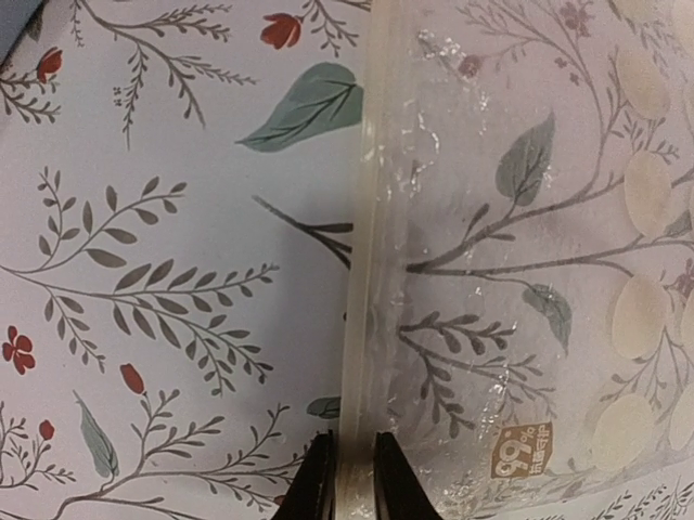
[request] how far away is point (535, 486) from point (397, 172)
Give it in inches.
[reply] about 4.6 inches
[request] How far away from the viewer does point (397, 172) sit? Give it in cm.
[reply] about 9.0 centimeters
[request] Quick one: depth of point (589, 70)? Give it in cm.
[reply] about 9.2 centimeters
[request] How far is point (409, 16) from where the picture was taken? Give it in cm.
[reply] about 8.7 centimeters
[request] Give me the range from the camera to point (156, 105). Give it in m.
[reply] about 0.084 meters
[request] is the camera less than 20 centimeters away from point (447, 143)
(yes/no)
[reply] yes
